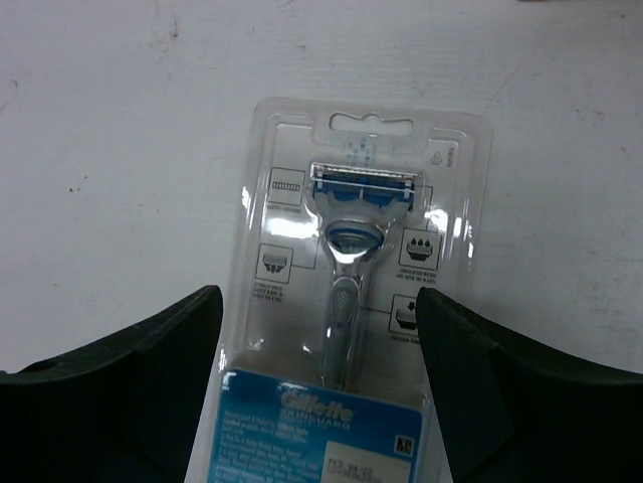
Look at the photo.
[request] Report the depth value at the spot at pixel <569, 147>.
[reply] Roughly 0.157m.
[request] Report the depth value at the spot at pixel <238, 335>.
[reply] Roughly 0.181m.
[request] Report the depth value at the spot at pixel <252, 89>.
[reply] Roughly 0.185m.
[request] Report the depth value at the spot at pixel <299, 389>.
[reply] Roughly 0.153m.
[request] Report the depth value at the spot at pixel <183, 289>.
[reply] Roughly 0.188m.
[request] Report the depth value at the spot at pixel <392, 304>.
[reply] Roughly 0.168m.
